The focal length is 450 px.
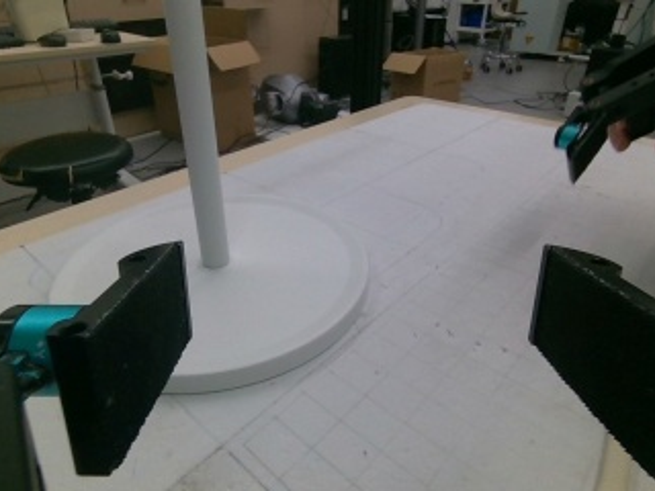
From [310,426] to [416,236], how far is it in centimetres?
19.4

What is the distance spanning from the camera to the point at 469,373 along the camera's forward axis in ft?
0.764

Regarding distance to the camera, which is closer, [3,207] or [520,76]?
[3,207]

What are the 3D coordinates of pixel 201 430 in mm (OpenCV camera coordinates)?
(-58, 85, 201)

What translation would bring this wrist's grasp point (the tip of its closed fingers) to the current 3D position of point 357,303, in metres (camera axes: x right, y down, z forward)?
(0.011, 0.028, 0.155)

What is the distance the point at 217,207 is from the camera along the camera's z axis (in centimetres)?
27.8

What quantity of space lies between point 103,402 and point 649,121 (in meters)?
0.335

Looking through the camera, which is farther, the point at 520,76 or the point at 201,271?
the point at 520,76

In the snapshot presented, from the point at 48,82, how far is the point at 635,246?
2.313m

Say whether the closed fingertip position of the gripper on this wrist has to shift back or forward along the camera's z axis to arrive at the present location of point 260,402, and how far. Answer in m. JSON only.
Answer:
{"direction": "forward", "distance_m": 0.102}

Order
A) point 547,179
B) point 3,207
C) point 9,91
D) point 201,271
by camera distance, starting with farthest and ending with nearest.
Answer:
1. point 9,91
2. point 3,207
3. point 547,179
4. point 201,271

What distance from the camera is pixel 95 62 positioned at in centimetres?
172.2

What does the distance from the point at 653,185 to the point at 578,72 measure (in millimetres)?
4524

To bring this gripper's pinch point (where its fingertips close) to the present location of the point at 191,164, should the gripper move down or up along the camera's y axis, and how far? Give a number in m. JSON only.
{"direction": "up", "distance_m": 0.055}

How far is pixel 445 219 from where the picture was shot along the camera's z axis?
1.243 feet

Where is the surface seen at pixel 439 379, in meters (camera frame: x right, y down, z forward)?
(0.057, 0.069, 0.229)

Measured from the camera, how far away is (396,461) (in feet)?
0.623

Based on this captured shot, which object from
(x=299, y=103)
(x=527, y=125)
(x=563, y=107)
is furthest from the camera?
(x=563, y=107)

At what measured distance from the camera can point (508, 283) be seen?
30.1 cm

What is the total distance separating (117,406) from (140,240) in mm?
277

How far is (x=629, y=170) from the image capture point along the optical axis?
47.7cm

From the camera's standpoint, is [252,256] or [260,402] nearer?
[260,402]

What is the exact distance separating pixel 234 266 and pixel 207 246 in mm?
23

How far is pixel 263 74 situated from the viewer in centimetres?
290.1

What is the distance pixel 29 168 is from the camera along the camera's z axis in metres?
0.997

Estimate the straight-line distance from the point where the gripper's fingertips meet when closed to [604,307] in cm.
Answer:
5.4

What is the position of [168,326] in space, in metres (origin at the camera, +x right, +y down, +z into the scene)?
(-0.033, 0.017, 0.091)
